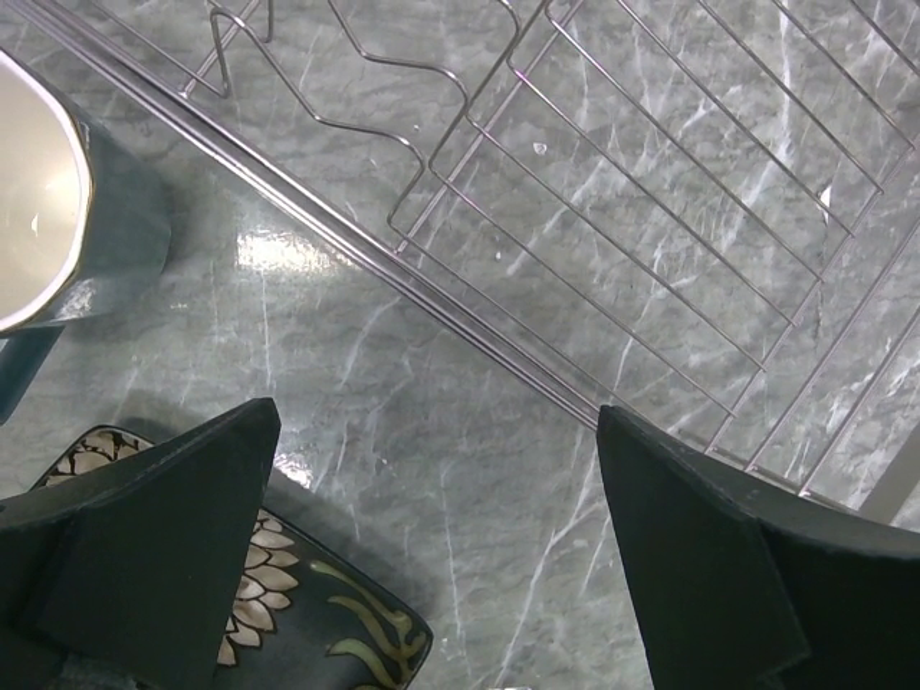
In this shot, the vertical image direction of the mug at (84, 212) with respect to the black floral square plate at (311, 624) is up.
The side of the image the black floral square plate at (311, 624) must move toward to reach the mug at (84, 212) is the left.
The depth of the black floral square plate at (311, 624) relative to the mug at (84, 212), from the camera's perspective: farther.
